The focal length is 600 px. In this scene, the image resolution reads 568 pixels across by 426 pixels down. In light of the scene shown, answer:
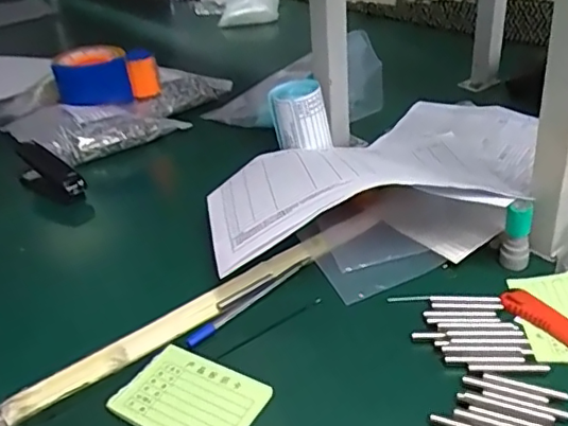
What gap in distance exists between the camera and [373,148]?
718 mm

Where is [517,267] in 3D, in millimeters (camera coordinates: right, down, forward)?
(214, 50, 539)

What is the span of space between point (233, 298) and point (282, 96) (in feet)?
0.88

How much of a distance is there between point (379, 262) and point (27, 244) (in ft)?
3.35

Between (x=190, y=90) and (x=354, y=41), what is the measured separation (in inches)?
12.24

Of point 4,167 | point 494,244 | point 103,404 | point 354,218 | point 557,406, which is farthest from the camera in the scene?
point 4,167

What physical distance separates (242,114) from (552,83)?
0.51m

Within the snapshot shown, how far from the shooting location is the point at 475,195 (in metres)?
0.51

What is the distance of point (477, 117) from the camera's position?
29.39 inches

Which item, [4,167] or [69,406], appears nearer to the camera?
[69,406]

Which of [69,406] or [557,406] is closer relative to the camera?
[557,406]

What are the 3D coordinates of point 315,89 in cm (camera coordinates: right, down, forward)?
(3.7, -14.2, 68.4)

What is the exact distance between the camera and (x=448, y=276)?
1.788ft

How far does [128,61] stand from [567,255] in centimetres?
63.0

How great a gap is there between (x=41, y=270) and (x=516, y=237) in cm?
119.1

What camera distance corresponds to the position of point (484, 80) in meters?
0.93

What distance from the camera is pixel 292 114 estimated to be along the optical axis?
682 millimetres

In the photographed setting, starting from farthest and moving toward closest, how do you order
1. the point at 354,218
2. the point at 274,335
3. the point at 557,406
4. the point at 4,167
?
the point at 4,167, the point at 354,218, the point at 274,335, the point at 557,406

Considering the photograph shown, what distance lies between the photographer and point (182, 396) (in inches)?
17.86

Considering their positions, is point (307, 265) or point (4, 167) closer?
point (307, 265)

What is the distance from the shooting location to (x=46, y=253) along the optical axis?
1.41 m

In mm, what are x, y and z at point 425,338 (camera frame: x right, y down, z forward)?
(111, 98, 470)

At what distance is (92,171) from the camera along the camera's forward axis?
836 millimetres
